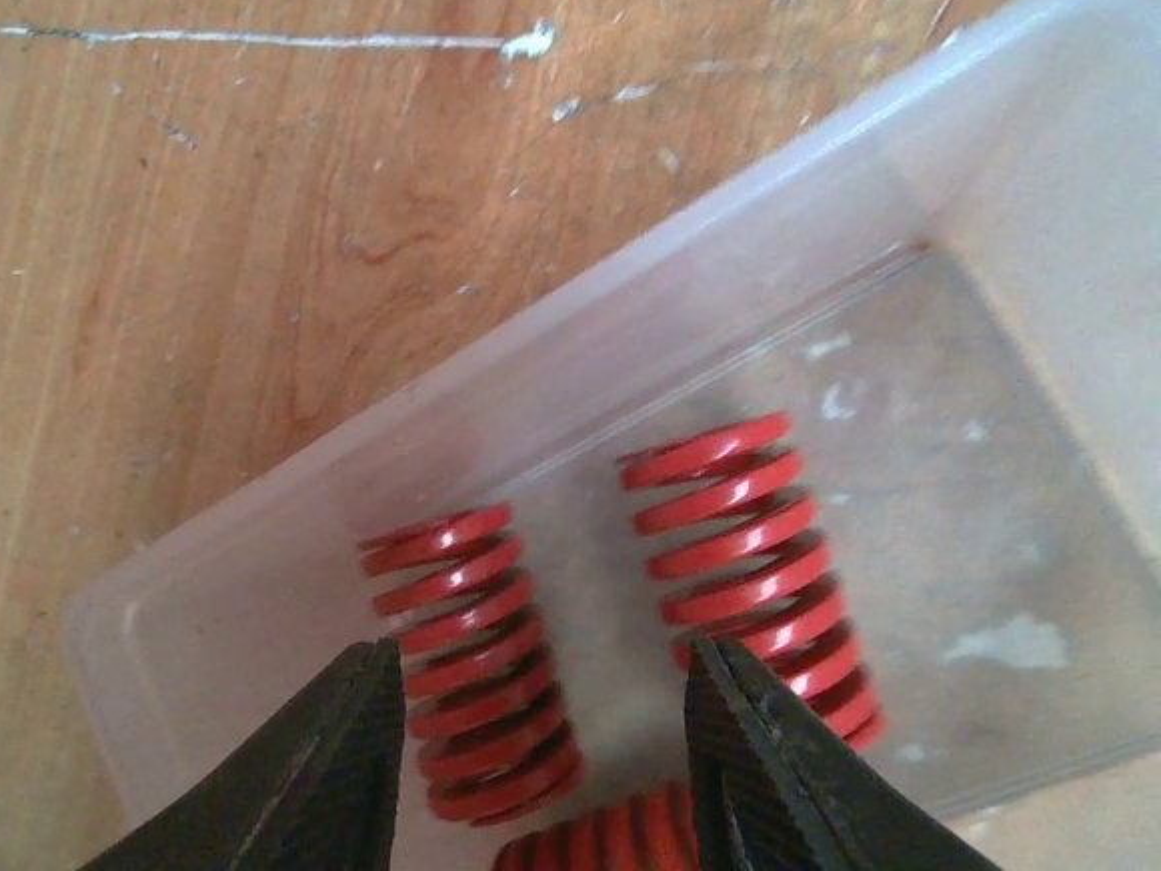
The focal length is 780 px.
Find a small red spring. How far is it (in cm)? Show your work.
Position in the image: (501, 755)
Opposite edges: (432, 520), (516, 815)
Span in pixels = sqrt((516 - 432)^2 + (815 - 520)^2) = 307 px
Physical span ≈ 5.1 cm
Depth = focal length * physical span / span in pixels = 780 * 5.1 / 307 = 13.0 cm
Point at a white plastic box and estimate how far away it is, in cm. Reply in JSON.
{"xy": [927, 281], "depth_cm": 13.5}
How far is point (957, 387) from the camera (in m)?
0.134
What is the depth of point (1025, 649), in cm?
13.1
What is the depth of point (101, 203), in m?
0.196
